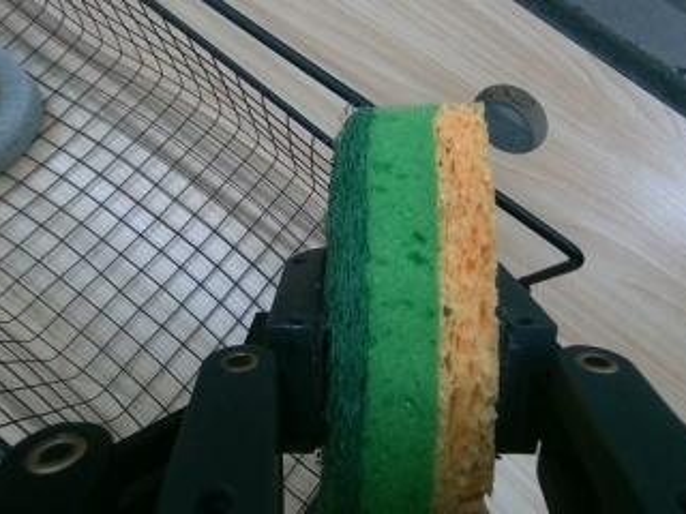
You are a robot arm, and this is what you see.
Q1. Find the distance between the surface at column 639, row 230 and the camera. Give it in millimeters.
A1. 278

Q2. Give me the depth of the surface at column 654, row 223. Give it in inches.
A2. 11.1

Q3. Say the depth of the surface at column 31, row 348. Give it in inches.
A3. 8.4

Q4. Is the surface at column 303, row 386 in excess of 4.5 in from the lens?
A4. Nope.

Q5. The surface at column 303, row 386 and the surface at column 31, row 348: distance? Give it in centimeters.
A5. 19.3

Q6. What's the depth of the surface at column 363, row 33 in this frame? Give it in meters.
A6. 0.291

